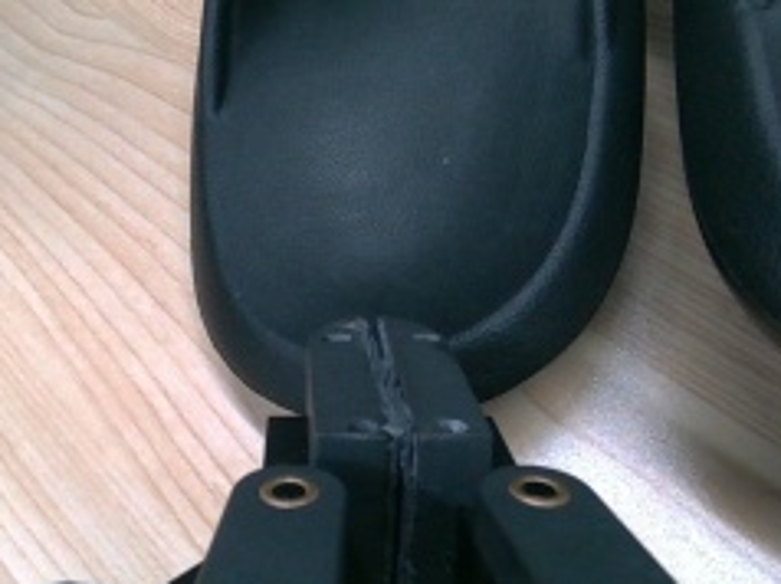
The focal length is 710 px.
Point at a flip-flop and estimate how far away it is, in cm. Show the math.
Pixel: (418, 100)
Endpoints: (195, 177), (634, 177)
Size in the image = 634 − 195 = 439 px
Real size ≈ 8.6 cm
Distance from the camera = focal length × real size ÷ size in the image = 710 × 8.6 ÷ 439 = 13.9 cm
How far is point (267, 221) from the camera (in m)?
0.141
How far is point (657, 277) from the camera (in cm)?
14.0
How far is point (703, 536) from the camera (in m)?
0.116
